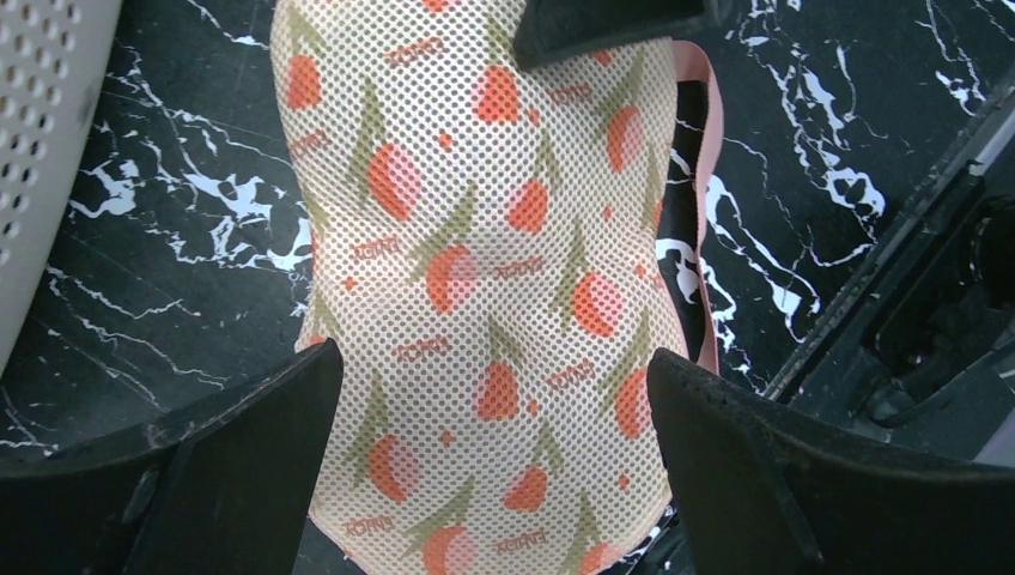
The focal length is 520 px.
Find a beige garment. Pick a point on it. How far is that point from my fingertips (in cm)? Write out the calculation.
Where the fingertips would meet: pixel (491, 358), depth ≈ 14.9 cm
Beige garment: pixel (480, 168), depth ≈ 20.0 cm
Forward = object depth - fingertip depth = 20.0 - 14.9 = 5.1 cm
Right of the fingertips ≈ -0.5 cm
Down from the fingertips ≈ -6.6 cm
Straight-line distance = √(forward² + right² + down²) = √(5.1² + (-0.5)² + (-6.6)²) = 8.4 cm
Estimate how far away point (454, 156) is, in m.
0.198
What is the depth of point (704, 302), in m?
0.279
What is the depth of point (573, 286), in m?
0.220
